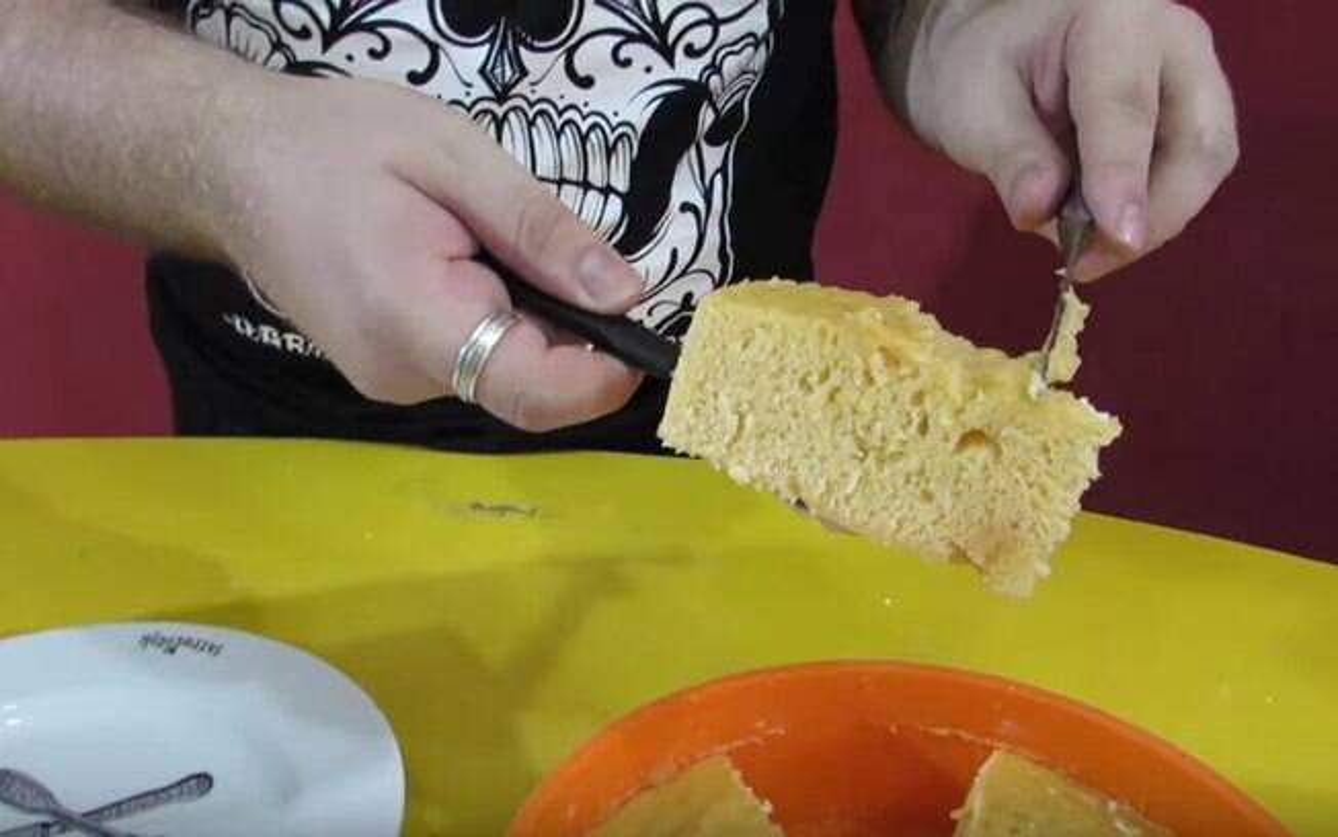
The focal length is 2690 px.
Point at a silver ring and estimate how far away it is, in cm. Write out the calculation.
Pixel: (479, 353)
Endpoints: (456, 396), (507, 310)
Apparent size = sqrt((507 - 456)^2 + (396 - 310)^2) = 100 px
Real size: about 2.3 cm
Depth = focal length * real size / apparent size = 2690 * 2.3 / 100 = 61.9 cm
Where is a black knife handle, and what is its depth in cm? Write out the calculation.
Pixel: (594, 325)
Endpoints: (479, 259), (674, 366)
Apparent size = sqrt((674 - 479)^2 + (366 - 259)^2) = 222 px
Real size: about 5.0 cm
Depth = focal length * real size / apparent size = 2690 * 5.0 / 222 = 60.6 cm
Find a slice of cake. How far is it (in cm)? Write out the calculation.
Pixel: (885, 423)
Endpoints: (684, 345), (1078, 501)
Apparent size = sqrt((1078 - 684)^2 + (501 - 345)^2) = 424 px
Real size: about 9.4 cm
Depth = focal length * real size / apparent size = 2690 * 9.4 / 424 = 59.6 cm
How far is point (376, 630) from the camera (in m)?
0.705
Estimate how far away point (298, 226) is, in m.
0.633
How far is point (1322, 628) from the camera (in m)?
0.728
